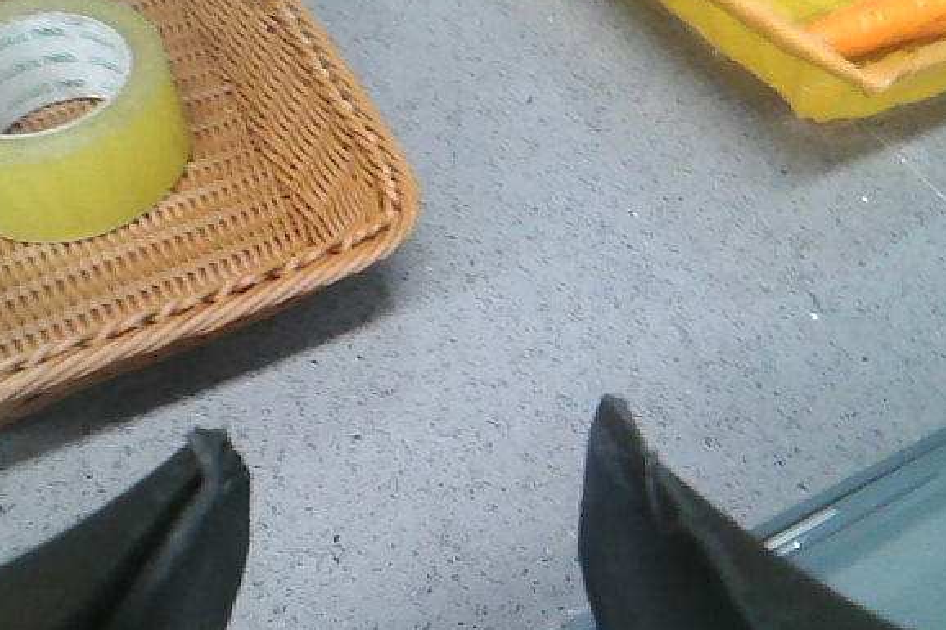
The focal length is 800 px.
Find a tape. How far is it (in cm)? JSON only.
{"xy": [69, 182], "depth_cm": 33.4}
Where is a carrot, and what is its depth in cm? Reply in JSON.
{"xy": [914, 10], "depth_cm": 41.6}
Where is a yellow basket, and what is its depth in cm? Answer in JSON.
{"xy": [750, 2], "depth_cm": 36.4}
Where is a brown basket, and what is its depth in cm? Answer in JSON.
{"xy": [295, 192], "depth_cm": 38.0}
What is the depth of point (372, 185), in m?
0.32
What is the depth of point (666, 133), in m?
0.43
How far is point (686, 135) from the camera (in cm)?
42.5
